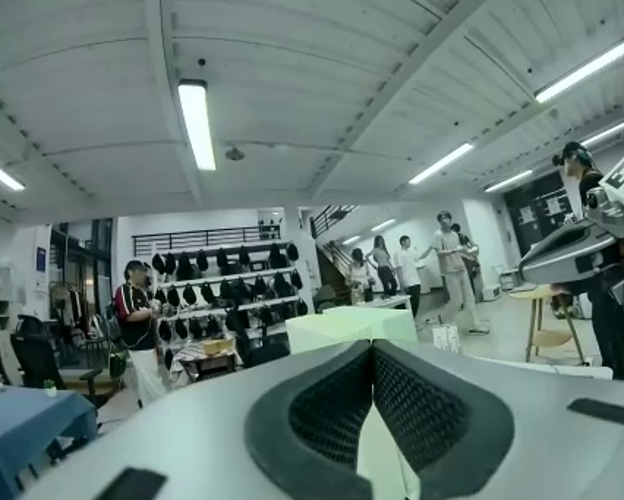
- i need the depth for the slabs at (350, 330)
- Maybe 0.28 m.
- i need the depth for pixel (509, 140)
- Maybe 2.57 m.
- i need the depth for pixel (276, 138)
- Maybe 2.54 m.
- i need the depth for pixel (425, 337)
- Maybe 2.96 m.
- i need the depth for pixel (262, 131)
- Maybe 2.37 m.
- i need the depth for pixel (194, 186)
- Maybe 2.99 m.
